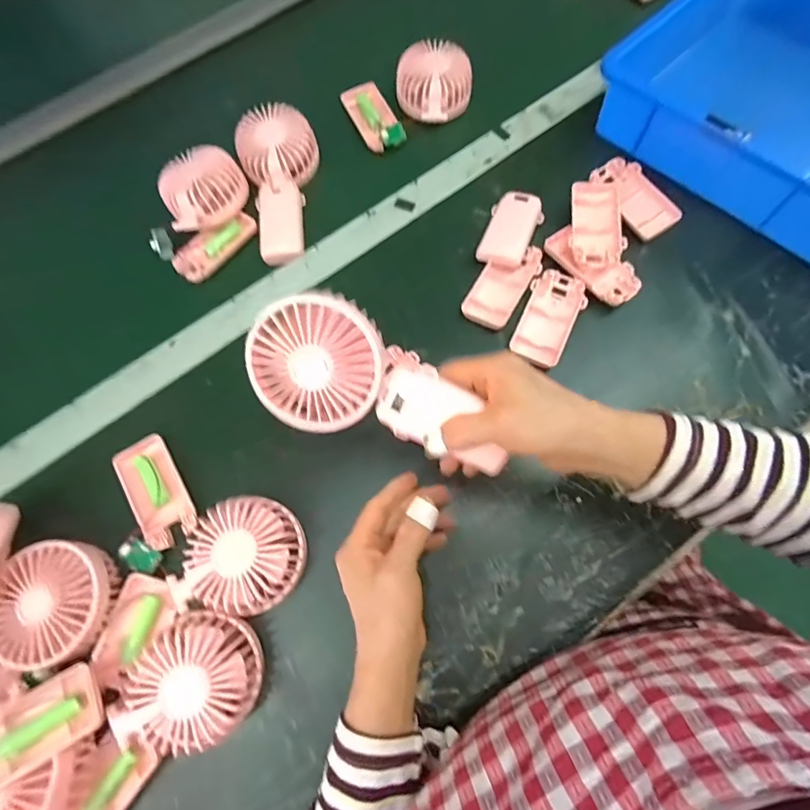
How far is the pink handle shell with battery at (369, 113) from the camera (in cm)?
53.4
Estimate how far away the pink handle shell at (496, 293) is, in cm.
44.1
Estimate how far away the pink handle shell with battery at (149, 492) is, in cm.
39.4
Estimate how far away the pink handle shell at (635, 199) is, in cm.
46.7
